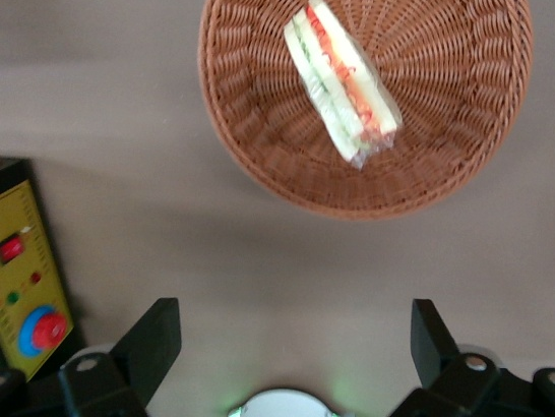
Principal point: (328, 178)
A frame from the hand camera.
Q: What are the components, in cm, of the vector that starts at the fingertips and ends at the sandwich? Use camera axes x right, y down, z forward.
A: (2.3, -11.9, 14.7)
